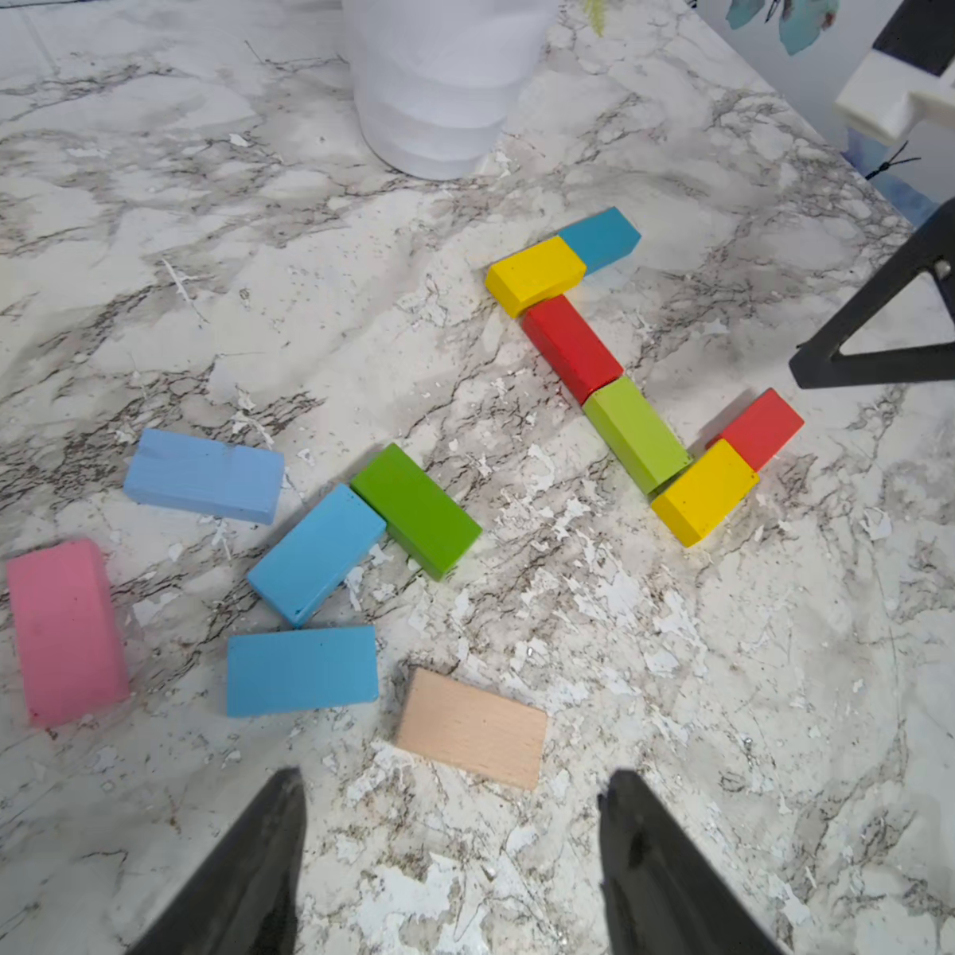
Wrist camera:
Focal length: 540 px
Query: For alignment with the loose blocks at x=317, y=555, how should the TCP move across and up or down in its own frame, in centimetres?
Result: Left 5.7 centimetres and down 4.1 centimetres
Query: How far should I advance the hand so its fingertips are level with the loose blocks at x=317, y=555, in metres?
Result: 0.132 metres
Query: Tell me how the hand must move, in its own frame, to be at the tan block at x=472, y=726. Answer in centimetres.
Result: Right 0.9 centimetres, down 9.2 centimetres and forward 9.1 centimetres
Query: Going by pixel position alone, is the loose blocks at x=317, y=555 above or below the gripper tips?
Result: Above
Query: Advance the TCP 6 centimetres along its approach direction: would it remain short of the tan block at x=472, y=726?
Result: Yes
